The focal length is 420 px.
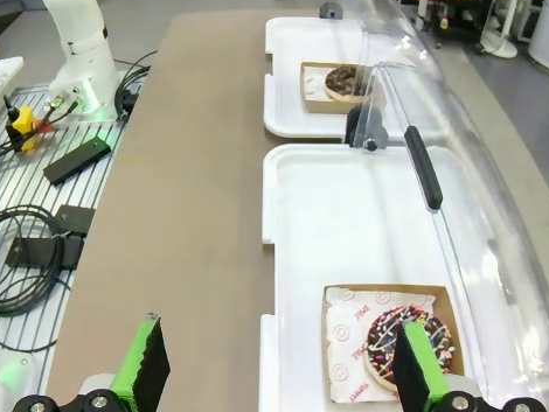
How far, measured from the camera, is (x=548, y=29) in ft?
7.75

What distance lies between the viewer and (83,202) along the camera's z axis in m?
0.79

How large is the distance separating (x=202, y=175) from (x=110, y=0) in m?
3.94

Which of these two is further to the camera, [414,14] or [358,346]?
[414,14]

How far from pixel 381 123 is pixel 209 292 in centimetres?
33.2

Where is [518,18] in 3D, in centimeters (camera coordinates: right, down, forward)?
(192.0, -148.1, 272.6)

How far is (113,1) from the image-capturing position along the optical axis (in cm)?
363.1

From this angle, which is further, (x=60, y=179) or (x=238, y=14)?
(x=238, y=14)

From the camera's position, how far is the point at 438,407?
8.9cm

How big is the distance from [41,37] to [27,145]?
9.764ft

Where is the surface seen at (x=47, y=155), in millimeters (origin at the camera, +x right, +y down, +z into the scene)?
(-529, -120, 888)

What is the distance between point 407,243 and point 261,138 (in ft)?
0.95

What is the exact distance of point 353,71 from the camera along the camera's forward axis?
775 mm

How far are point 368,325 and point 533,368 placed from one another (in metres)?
0.19

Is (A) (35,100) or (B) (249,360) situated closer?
(B) (249,360)

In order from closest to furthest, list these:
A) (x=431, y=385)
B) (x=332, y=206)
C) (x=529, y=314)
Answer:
(x=431, y=385) → (x=529, y=314) → (x=332, y=206)

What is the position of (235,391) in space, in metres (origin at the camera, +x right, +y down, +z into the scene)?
(-0.039, 0.191, 0.406)

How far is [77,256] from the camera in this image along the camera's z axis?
692mm

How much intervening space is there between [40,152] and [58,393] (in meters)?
0.68

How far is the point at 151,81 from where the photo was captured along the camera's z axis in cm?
81.2

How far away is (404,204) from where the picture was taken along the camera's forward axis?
570 mm

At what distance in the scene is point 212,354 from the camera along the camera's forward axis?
1.427 ft

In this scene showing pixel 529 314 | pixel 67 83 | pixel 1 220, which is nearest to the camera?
pixel 529 314
